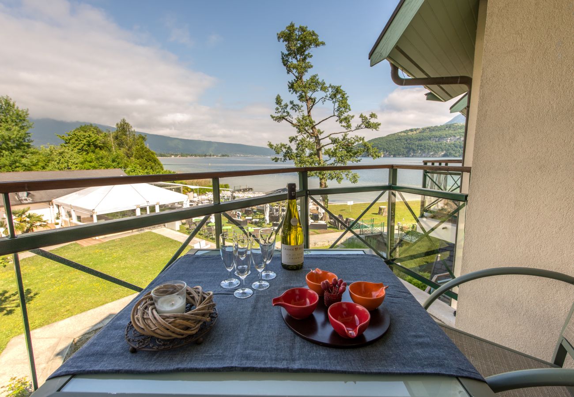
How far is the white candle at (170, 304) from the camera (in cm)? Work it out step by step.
Endpoints: (154, 304), (185, 304)
True span ~ 7.4 cm
Apparent span = 185 - 154 = 31 px
Focal length ~ 250 px
Distance = focal length * true span / apparent span = 250 * 7.4 / 31 = 59.7 cm
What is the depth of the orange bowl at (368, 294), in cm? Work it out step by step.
Endpoints: (348, 287), (388, 287)
True span ~ 11.4 cm
Apparent span = 388 - 348 = 40 px
Distance = focal length * true span / apparent span = 250 * 11.4 / 40 = 71.2 cm
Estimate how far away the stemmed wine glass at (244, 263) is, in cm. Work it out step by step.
Endpoints: (243, 235), (243, 298)
True span ~ 19.6 cm
Apparent span = 298 - 235 = 63 px
Distance = focal length * true span / apparent span = 250 * 19.6 / 63 = 77.8 cm
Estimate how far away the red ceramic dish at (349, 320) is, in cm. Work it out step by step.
Endpoints: (328, 317), (370, 317)
True span ~ 10.5 cm
Apparent span = 370 - 328 = 42 px
Distance = focal length * true span / apparent span = 250 * 10.5 / 42 = 62.5 cm
